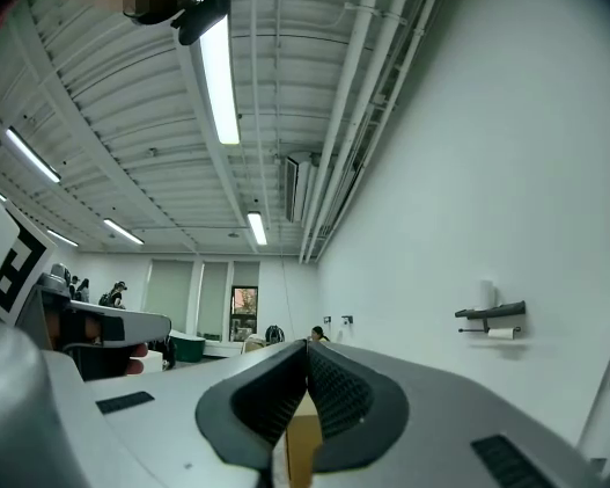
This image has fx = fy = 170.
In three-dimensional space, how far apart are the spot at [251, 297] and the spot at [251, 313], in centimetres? 42.7 centimetres.
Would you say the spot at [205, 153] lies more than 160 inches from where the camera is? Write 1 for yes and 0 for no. 0
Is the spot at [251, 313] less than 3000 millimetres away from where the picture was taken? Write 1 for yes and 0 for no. 0
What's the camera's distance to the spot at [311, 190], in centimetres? 233.9 centimetres.
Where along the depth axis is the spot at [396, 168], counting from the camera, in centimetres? 135.2 centimetres.
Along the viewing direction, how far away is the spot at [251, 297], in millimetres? 4392 millimetres.
